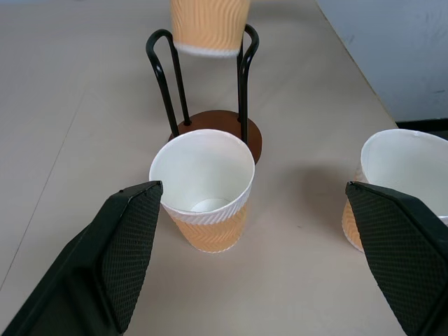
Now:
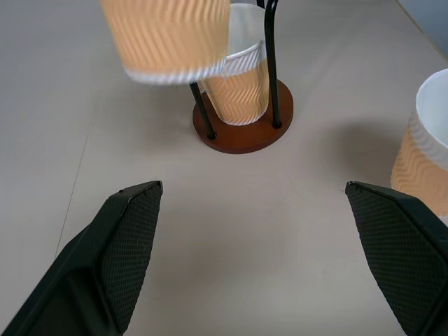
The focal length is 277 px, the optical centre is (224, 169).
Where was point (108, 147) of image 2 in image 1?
[79, 165]
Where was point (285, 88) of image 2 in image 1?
[254, 126]
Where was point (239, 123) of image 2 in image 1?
hidden
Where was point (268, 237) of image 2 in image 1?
[227, 266]
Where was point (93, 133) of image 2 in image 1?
[65, 149]
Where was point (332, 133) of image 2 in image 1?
[294, 173]
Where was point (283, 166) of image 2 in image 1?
[247, 200]
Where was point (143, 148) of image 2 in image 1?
[114, 170]
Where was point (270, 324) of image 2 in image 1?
out of view
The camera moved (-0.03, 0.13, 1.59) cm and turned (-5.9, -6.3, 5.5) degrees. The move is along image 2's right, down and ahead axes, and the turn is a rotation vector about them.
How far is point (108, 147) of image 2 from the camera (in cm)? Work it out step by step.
Match in image 1: (79, 165)
Lens distortion: small
With the camera's turn undone = (79, 165) rotated by (5.9, 6.3, -5.5) degrees = (114, 149)
Parallax in x = 114 - 108 = 6 px, too small to triangulate
Depth by eye ≈ 30.8 cm
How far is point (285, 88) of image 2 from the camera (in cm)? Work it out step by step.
Match in image 1: (254, 126)
Lens distortion: small
With the camera's turn undone = (254, 126) rotated by (5.9, 6.3, -5.5) degrees = (280, 91)
Parallax in x = 280 - 285 = -5 px, too small to triangulate
Depth by eye ≈ 29.2 cm
